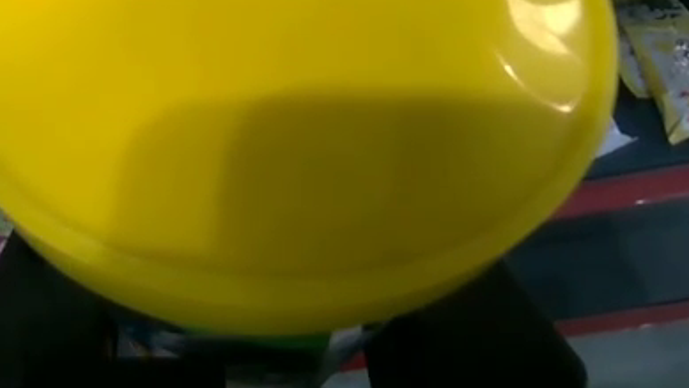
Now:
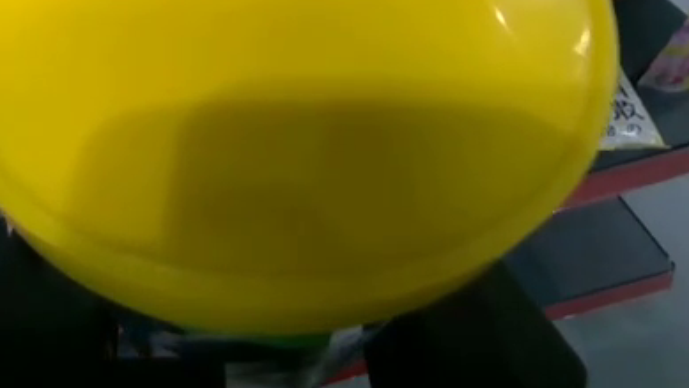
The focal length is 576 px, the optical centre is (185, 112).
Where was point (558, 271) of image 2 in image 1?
[649, 273]
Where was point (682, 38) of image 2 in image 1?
out of view
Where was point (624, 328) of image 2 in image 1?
out of view
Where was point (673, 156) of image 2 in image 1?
out of view
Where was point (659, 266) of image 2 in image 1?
out of view
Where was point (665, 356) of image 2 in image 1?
out of view
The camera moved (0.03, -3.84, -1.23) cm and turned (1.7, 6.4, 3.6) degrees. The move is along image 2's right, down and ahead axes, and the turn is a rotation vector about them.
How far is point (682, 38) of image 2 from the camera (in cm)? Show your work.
In image 1: out of view, so can't triangulate
Depth ≈ 75.6 cm
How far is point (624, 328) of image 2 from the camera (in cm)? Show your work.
In image 1: out of view, so can't triangulate
Depth ≈ 110.9 cm
